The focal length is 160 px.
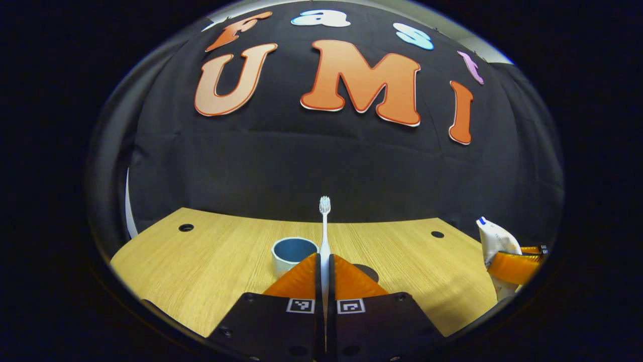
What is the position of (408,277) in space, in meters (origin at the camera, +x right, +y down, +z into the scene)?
(0.199, 0.243, 0.264)

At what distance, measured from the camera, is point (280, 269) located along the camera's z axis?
22.5 centimetres

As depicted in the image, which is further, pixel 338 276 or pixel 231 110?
pixel 231 110

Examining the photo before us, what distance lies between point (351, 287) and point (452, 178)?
69.4 centimetres

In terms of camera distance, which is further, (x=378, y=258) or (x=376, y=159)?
(x=376, y=159)

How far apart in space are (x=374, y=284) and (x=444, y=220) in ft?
2.539

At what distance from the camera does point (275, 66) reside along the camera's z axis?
0.346 metres

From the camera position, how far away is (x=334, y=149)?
455mm

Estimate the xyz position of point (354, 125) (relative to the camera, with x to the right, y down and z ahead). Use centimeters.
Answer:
(9.9, -18.9, 42.9)

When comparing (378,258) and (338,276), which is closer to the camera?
(338,276)

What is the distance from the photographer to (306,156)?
46.0 centimetres

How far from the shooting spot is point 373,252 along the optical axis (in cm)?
37.3

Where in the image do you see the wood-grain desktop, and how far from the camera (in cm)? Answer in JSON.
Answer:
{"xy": [210, 271], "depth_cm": 23.5}

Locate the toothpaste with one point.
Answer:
[495, 241]

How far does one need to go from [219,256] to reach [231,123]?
1.395 ft

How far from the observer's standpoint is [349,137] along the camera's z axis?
0.443 metres

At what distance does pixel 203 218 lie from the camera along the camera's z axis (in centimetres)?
45.1

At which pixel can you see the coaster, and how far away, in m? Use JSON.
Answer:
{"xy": [369, 271], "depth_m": 0.298}

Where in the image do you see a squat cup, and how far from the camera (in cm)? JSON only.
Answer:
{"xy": [293, 254], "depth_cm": 28.6}

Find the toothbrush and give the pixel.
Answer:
[325,226]

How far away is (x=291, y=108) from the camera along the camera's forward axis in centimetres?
40.3

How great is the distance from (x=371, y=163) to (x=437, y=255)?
0.383 metres
